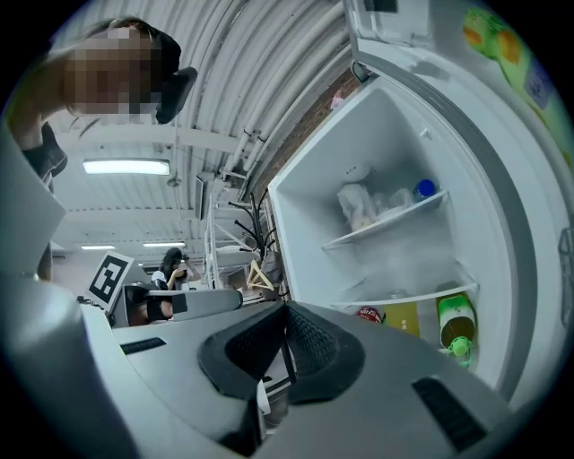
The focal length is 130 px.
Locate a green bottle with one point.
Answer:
(458, 328)

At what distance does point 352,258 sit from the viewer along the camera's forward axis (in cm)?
58.8

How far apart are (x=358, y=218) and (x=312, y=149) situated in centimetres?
30.0

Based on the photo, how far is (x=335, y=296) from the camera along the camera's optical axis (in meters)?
0.443

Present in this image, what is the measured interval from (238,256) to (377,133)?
4.783 feet

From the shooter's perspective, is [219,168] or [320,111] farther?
[219,168]

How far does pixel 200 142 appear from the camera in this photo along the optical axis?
1.269 metres

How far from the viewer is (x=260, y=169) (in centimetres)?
181.2

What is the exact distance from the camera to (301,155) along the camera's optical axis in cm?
35.5

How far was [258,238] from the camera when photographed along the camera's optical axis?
848 mm

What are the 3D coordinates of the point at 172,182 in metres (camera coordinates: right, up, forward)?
(-1.515, 0.665, 1.428)

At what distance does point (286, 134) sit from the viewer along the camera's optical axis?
1.352m

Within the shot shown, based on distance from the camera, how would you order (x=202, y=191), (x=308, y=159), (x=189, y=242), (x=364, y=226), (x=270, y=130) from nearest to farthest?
(x=308, y=159), (x=364, y=226), (x=270, y=130), (x=202, y=191), (x=189, y=242)

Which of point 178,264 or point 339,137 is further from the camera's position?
point 178,264

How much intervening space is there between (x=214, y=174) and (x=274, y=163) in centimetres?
106.7

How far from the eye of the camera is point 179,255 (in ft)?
4.135

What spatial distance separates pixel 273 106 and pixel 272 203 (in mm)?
1273

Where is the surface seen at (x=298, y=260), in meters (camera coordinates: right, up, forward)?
(0.035, -0.087, 0.411)
